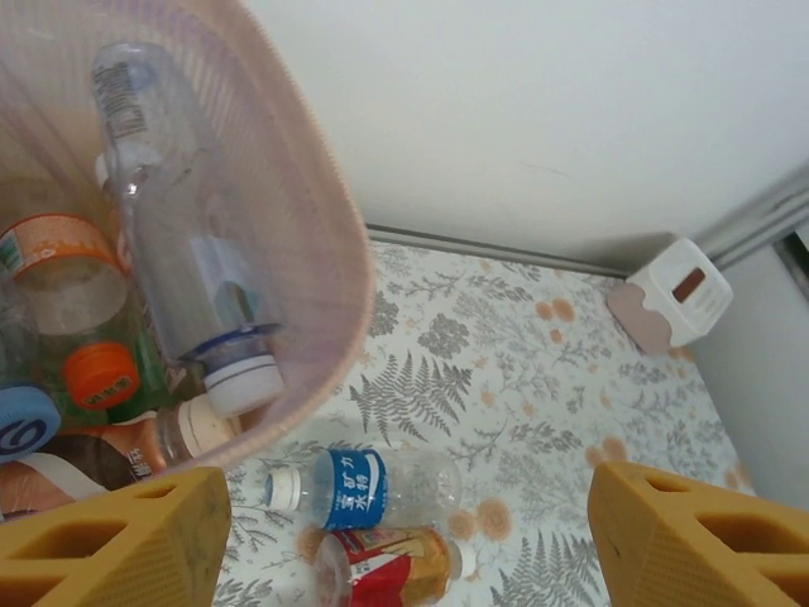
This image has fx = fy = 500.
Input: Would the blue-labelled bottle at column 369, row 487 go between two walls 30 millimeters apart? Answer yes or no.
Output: No
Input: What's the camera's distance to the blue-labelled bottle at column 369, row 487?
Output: Roughly 39.3 centimeters
